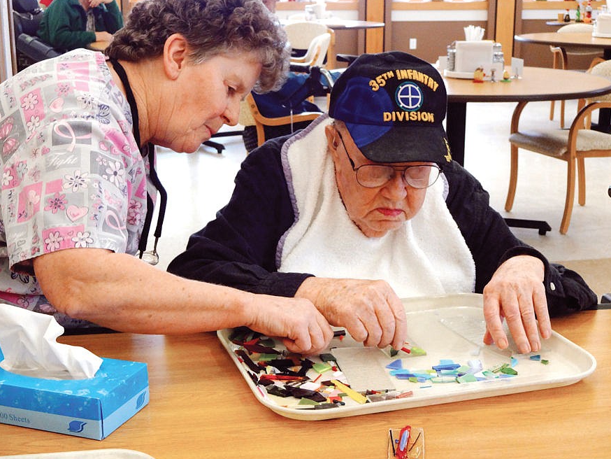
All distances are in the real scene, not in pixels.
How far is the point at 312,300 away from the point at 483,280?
1.76 feet

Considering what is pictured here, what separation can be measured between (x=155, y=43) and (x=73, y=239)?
0.46m

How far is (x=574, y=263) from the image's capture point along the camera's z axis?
12.9ft

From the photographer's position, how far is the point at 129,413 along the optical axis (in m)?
1.01

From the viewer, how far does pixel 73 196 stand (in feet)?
3.52

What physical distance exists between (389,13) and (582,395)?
997 centimetres

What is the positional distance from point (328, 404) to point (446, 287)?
27.5 inches

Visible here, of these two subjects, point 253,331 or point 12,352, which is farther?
point 253,331

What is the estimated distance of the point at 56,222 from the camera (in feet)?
3.48

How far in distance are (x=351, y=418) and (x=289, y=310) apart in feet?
0.78

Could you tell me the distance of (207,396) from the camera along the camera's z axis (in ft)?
3.58

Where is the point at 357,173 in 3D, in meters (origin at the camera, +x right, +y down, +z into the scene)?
(0.10, -0.11, 1.52)

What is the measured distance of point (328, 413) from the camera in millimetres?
1011

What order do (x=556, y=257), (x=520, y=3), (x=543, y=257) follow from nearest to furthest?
(x=543, y=257)
(x=556, y=257)
(x=520, y=3)

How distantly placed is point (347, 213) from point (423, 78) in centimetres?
35

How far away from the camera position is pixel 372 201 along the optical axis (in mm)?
1555

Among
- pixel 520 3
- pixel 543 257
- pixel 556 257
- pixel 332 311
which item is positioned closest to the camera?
pixel 332 311

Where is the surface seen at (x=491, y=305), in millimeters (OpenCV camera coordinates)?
(324, 132, 1312)

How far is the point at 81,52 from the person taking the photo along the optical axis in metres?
1.30

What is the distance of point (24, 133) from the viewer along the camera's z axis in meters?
1.17

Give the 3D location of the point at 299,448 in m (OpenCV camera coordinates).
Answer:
(-0.01, 0.28, 0.96)

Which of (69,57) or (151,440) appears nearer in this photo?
(151,440)

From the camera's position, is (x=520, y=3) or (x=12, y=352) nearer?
(x=12, y=352)
